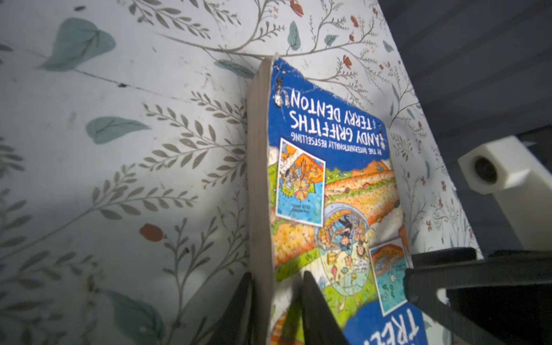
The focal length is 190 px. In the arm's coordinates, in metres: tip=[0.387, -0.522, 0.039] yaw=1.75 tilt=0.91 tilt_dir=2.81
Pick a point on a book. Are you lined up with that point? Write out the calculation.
Book: pixel (328, 179)
Going straight down, the gripper lands at: (274, 283)
Gap right in the image ≈ 0.034 m
Gap up in the image ≈ 0.053 m
Image right, in the arm's axes = (cos(yaw), sin(yaw)) = (cos(1.75), sin(1.75)) = (-0.178, 0.984)
Image up, in the arm's axes = (-sin(yaw), cos(yaw)) = (-0.984, -0.178)
Move = gap right × image right + gap up × image up = 0.034 × (-0.178, 0.984) + 0.053 × (-0.984, -0.178) = (-0.058, 0.024) m
Target = tip + move = (0.387, -0.522) + (-0.058, 0.024) = (0.329, -0.498) m
Distance to move = √((-0.058)² + 0.024²) = 0.063 m
Lined up (within 0.02 m)? 0.063 ≥ 0.02, so no
